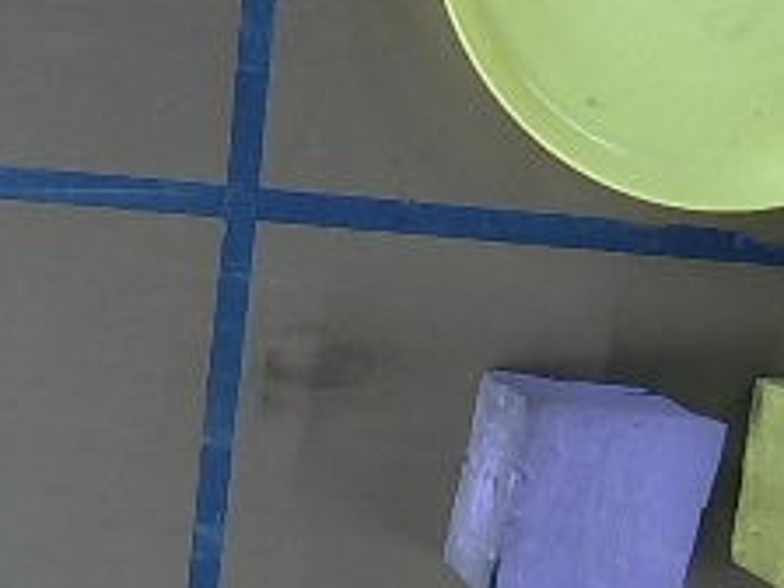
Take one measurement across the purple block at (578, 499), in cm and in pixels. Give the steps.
Physical span ≈ 7.1 cm
Edge pixels: (465, 474), (697, 525)
Span in the image = √((697 − 465)² + (525 − 474)²) = 238 px
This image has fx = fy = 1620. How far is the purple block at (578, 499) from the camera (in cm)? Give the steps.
Distance = focal length × physical span / span in the image = 1620 × 7.1 / 238 = 48.3 cm
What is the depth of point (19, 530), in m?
0.517
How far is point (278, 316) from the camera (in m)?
0.502
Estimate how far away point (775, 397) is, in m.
0.492
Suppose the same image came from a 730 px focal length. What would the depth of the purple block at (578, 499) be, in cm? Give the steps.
Distance = focal length × physical span / span in the image = 730 × 7.1 / 238 = 21.8 cm
